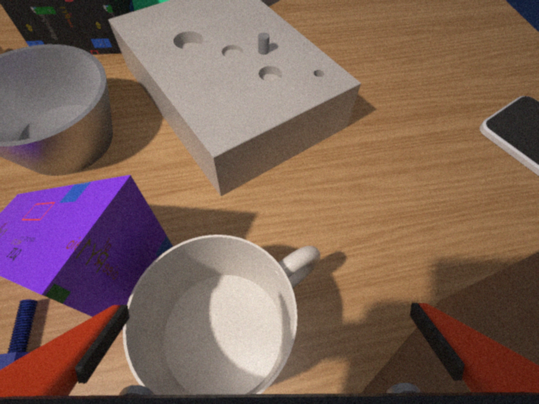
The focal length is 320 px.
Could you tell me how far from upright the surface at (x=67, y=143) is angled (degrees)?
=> around 15 deg
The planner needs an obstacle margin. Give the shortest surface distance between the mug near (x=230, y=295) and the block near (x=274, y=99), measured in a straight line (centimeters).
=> around 6 centimetres
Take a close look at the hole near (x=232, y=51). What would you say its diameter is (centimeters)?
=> around 2 centimetres
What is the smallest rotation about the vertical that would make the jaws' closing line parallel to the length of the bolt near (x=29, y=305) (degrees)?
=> around 82 deg
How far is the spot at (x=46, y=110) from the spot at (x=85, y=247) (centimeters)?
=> around 23 centimetres
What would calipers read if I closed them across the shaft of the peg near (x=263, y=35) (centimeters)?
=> around 1 centimetre
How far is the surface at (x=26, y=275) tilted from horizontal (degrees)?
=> around 36 deg
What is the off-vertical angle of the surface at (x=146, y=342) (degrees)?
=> around 3 deg
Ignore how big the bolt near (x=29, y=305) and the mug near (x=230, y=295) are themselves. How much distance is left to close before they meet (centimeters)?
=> around 8 centimetres
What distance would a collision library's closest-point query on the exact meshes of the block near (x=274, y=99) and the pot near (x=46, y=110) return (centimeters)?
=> around 3 centimetres
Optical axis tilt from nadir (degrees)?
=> around 30 deg
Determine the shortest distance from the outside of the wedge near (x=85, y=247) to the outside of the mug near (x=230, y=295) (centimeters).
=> around 1 centimetre
